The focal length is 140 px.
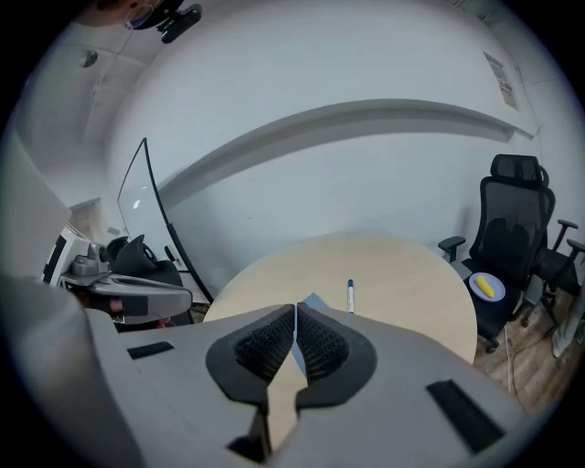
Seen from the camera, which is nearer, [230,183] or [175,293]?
[175,293]

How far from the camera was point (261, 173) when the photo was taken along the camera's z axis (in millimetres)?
870

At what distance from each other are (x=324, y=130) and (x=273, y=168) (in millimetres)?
399

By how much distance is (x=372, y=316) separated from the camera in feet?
1.043

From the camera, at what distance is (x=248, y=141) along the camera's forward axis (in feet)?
2.487

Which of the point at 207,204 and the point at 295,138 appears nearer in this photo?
the point at 295,138

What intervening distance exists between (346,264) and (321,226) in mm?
414

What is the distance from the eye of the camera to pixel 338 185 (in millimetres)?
826

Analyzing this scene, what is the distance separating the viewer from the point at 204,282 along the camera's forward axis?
1371mm

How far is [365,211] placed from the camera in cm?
85.2

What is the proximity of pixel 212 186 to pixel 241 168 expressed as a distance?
297 mm

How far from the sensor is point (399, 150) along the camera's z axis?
0.674 metres

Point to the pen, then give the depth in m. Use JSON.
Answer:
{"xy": [349, 295], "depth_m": 0.403}

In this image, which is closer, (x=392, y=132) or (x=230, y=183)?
(x=392, y=132)

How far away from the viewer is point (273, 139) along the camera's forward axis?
0.779m

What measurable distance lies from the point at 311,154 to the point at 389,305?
2.805 ft

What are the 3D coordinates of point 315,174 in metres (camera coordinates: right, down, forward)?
(0.132, -0.380, 0.824)

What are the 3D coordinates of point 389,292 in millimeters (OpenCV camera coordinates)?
(300, 183, 368)
